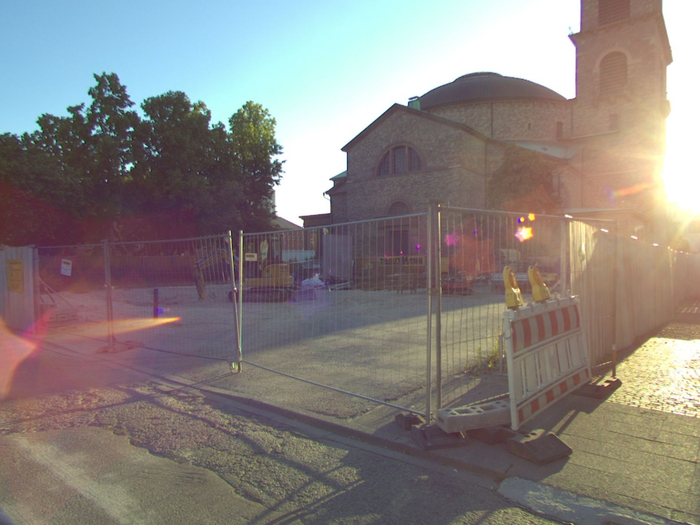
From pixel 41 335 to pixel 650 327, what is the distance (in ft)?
44.1

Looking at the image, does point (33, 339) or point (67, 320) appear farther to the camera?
point (67, 320)

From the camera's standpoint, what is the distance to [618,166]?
54.6m

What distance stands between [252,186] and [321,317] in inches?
2015

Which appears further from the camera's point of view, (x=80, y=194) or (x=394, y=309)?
(x=80, y=194)

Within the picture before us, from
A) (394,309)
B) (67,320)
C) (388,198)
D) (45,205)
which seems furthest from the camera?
(388,198)

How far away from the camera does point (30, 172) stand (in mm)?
27252

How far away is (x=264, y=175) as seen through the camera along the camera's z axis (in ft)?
203

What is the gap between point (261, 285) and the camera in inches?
720

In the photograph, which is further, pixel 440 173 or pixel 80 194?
pixel 440 173

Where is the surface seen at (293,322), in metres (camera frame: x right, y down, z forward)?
(-1.34, 1.38, 11.12)

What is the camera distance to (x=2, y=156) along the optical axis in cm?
2669

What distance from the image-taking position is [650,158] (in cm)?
5270

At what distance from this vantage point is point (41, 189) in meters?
25.8

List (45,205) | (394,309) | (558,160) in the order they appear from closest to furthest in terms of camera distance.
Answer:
(394,309) → (45,205) → (558,160)

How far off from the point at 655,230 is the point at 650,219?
153 centimetres

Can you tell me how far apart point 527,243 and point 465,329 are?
3123 centimetres

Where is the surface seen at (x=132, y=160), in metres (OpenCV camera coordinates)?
(-15.95, -7.29, 33.92)

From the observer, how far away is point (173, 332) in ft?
33.1

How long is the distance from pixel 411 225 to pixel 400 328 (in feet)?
146

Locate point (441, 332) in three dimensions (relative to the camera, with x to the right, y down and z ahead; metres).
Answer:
(1.84, 1.36, 9.43)

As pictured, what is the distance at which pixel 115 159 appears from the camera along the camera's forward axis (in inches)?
1257

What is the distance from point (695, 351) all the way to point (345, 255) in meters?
26.3
